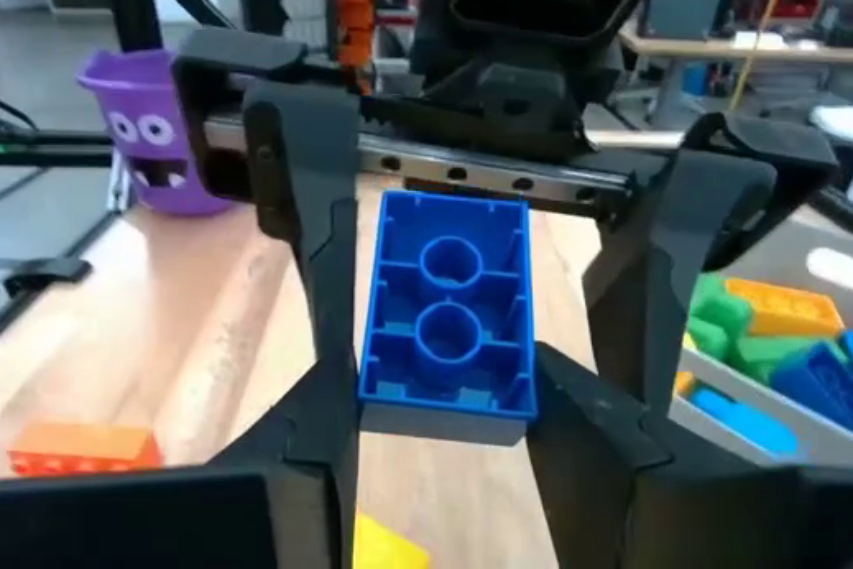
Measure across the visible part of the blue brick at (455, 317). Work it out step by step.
Physical size ~ 2.9 cm
Edges: (369, 309), (531, 324)
Size in pixels = sqrt((531 - 369)**2 + (324 - 309)**2) = 163 px
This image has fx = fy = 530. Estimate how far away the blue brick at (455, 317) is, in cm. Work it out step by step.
Distance = focal length * physical size / size in pixels = 530 * 2.9 / 163 = 9.4 cm
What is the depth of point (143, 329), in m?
0.370
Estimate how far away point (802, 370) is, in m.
0.276
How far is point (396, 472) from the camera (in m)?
0.275
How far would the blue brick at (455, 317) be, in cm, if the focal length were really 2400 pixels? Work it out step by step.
Distance = focal length * physical size / size in pixels = 2400 * 2.9 / 163 = 42.7 cm
